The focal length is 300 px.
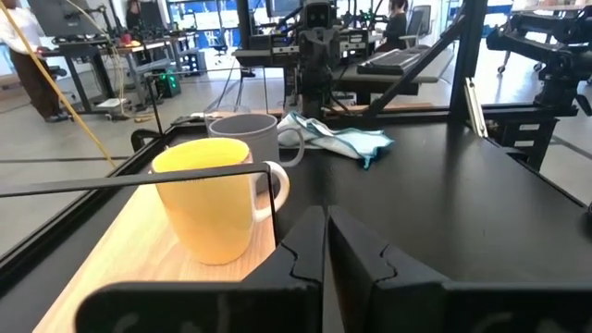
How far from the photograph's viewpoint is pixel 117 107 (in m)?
3.485

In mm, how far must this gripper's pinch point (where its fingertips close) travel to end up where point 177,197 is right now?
168

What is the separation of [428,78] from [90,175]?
252.3cm

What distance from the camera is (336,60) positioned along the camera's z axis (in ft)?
1.799

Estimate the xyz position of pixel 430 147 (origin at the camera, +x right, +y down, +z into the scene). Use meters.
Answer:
(0.266, -0.045, 0.602)

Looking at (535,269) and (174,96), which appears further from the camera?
(174,96)

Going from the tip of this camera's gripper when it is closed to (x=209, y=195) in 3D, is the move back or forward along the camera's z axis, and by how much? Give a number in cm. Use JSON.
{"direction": "forward", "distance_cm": 13.1}

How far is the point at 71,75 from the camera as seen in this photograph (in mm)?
3459

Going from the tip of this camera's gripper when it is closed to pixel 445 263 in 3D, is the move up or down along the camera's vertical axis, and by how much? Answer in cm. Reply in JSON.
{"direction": "down", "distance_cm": 8.6}

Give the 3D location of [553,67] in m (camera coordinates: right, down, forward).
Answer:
(0.602, -0.242, 0.699)

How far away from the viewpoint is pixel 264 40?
114.9cm

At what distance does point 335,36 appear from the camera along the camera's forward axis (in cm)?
52.9

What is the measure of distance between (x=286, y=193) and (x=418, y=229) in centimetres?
19.3

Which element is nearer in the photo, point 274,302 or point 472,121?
point 274,302

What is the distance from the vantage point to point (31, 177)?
7.792 ft

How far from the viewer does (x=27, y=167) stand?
2547 mm

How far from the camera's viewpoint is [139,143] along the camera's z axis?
0.701 metres

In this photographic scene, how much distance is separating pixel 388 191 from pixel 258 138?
230 millimetres

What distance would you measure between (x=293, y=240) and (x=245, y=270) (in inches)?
8.94

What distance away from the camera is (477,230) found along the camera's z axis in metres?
0.376

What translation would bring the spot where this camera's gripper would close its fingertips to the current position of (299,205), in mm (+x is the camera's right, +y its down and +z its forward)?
(-9, 35, 343)

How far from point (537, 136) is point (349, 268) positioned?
89.9 cm

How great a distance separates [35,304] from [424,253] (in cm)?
43.4

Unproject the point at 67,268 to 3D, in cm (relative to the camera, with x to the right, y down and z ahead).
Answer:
(-28.3, 12.2, 36.4)

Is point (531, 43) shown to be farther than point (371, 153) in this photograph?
Yes

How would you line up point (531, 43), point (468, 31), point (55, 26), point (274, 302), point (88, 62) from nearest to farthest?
point (274, 302) < point (468, 31) < point (531, 43) < point (55, 26) < point (88, 62)

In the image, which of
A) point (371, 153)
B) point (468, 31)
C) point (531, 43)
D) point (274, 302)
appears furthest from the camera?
point (531, 43)
